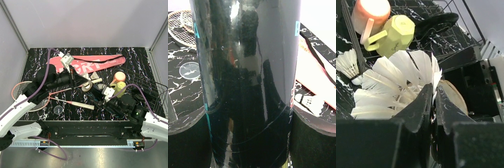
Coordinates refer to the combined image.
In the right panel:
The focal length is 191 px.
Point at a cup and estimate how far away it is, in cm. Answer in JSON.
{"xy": [394, 33], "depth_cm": 44.6}
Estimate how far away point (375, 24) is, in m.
0.468
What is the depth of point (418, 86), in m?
0.163
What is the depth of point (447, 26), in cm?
59.1
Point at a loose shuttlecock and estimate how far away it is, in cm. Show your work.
Pixel: (347, 63)
Edge pixels: (340, 53), (352, 82)
Span in pixels = √((352 − 340)² + (82 − 53)²) = 31 px
Physical span ≈ 7.6 cm
Depth = focal length × physical span ÷ span in pixels = 191 × 7.6 ÷ 31 = 46.8 cm
